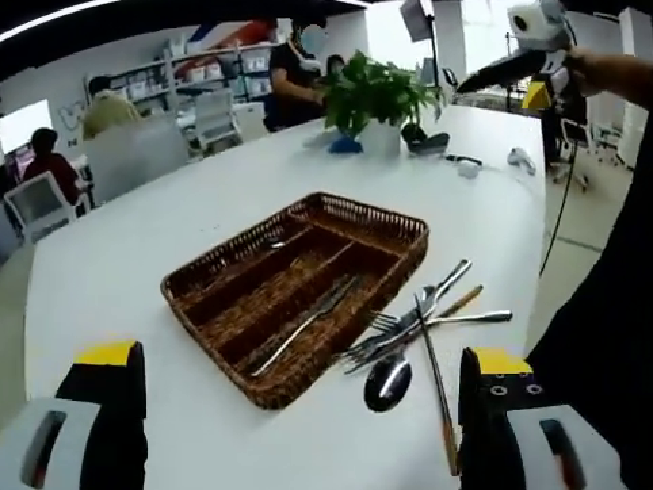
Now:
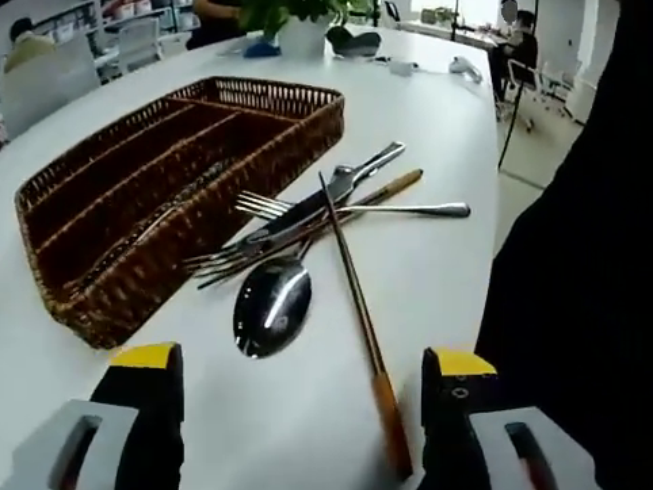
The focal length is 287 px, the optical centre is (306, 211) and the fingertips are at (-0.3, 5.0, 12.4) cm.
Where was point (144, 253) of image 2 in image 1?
[314, 356]
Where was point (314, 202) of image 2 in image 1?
[412, 316]
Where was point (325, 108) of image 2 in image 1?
[417, 241]
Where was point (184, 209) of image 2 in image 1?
[338, 329]
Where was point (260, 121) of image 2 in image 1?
[372, 251]
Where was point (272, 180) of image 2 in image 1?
[383, 300]
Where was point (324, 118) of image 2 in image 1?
[416, 249]
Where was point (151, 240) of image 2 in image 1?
[320, 348]
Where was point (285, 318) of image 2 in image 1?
[393, 391]
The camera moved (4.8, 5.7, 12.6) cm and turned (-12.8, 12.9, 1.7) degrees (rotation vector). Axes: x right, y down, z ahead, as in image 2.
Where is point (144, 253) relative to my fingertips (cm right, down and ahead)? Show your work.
Match in image 1: (314, 356)
Lens distortion: too large to triangulate
Depth: about 15.0 cm
Right of the camera: about -9.7 cm
Down from the camera: about 2.5 cm
From the fingertips = (right, down, depth) - fingertips = (-9.7, 2.5, 15.0) - (-0.3, 5.0, 12.4) = (-9.4, -2.5, 2.6) cm
Would the fingertips close on that exact spot? no
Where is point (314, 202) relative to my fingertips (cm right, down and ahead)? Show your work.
Match in image 1: (412, 316)
Lens distortion: too large to triangulate
Depth: about 22.6 cm
Right of the camera = (x - centre x) * depth / focal length = (314 - 306) * 22.6 / 287 = 0.6 cm
Down from the camera = (y - centre y) * depth / focal length = (202 - 211) * 22.6 / 287 = -0.7 cm
From the fingertips = (right, down, depth) - fingertips = (0.6, -0.7, 22.6) - (-0.3, 5.0, 12.4) = (0.9, -5.7, 10.2) cm
Would the fingertips close on that exact spot? no
